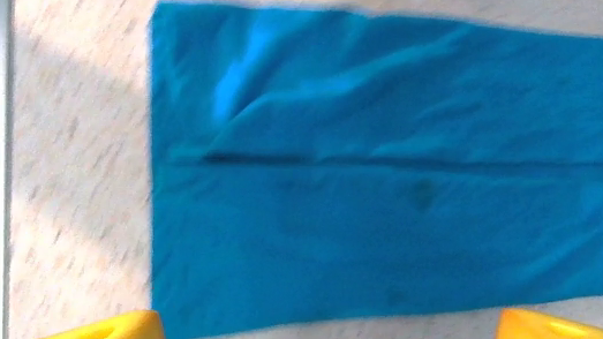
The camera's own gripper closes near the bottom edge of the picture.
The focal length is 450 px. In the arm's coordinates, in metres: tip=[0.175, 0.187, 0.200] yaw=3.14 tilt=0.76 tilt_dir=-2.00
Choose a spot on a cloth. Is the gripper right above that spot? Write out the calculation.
Cloth: at (355, 163)
Spot straight below the gripper: (210, 291)
Gap right in the picture ≈ 0.094 m
Gap up in the picture ≈ 0.083 m
Picture right, in the arm's axes = (cos(yaw), sin(yaw)) = (cos(3.14), sin(3.14)) = (-1.000, 0.002)
Picture up, in the arm's axes = (-sin(yaw), cos(yaw)) = (-0.002, -1.000)
Move = gap right × picture right + gap up × picture up = 0.094 × (-1.000, 0.002) + 0.083 × (-0.002, -1.000) = (-0.094, -0.083) m
Target = tip + move = (0.175, 0.187) + (-0.094, -0.083) = (0.081, 0.104) m
Length of the move = √((-0.094)² + (-0.083)²) = 0.125 m
Lined up (within 0.02 m)? 0.125 ≥ 0.02, so no
